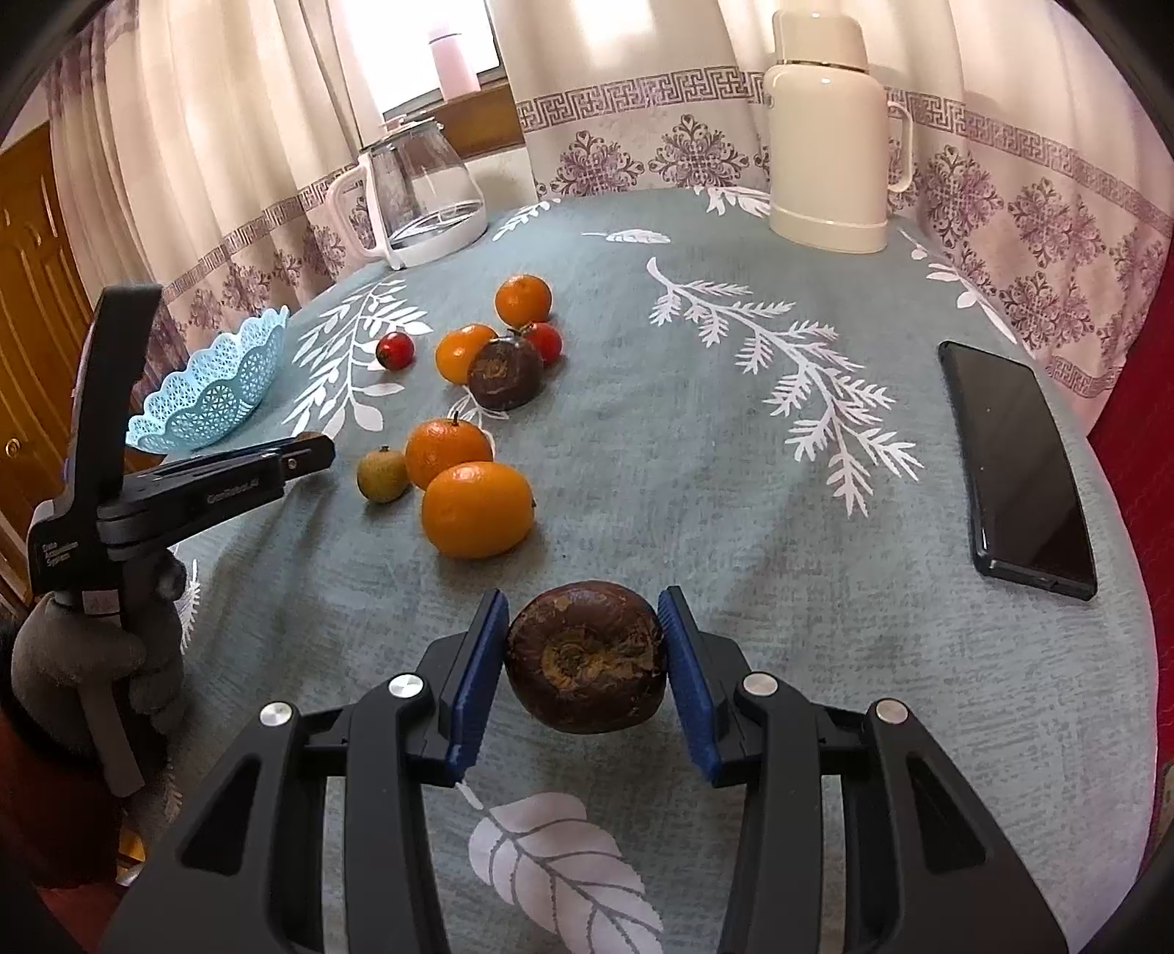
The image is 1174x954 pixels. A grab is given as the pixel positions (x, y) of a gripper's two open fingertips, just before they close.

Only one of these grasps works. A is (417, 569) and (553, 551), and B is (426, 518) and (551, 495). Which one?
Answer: B

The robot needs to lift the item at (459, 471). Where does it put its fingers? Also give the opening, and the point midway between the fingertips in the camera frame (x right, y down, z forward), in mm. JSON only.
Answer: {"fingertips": [[429, 595], [536, 462]], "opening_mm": 74, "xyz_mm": [-39, 17, 179]}

